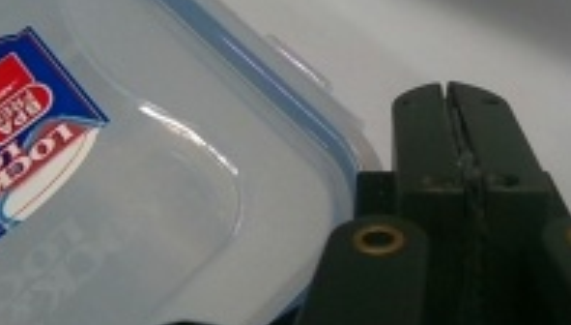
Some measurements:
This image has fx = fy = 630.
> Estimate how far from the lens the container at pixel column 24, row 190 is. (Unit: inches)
That's 6.6in.
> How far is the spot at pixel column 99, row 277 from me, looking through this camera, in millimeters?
Close to 146mm.
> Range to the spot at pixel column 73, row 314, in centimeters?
About 14.1cm.
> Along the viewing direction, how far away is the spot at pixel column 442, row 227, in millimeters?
About 79mm from the camera.
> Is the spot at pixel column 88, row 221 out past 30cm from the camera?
no
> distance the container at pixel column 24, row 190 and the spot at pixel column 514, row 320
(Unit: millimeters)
That's roughly 129mm.
